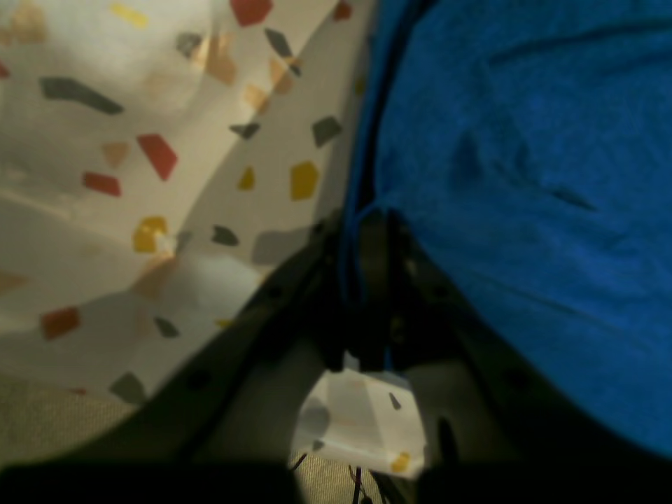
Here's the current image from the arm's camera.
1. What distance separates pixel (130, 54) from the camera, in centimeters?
12.3 centimeters
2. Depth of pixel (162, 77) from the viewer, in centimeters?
12.6 centimeters
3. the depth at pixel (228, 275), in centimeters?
13.8 centimeters
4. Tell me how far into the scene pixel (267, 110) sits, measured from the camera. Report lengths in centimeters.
13.7 centimeters
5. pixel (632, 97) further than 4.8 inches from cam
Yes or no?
yes
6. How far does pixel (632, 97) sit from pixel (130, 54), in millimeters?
196 millimeters
